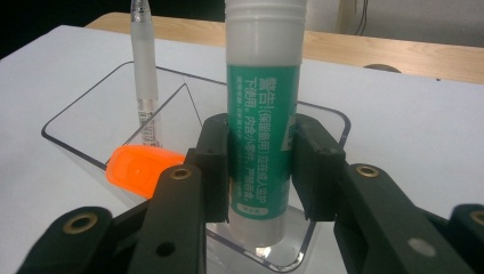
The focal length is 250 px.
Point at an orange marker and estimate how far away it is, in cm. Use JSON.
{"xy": [138, 162], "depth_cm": 8.2}
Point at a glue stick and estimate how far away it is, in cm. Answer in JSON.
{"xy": [264, 22], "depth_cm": 7.6}
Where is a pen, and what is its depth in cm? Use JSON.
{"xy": [142, 25], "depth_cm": 11.6}
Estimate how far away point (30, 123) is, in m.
0.286
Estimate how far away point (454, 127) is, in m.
0.207
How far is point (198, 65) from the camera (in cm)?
32.0
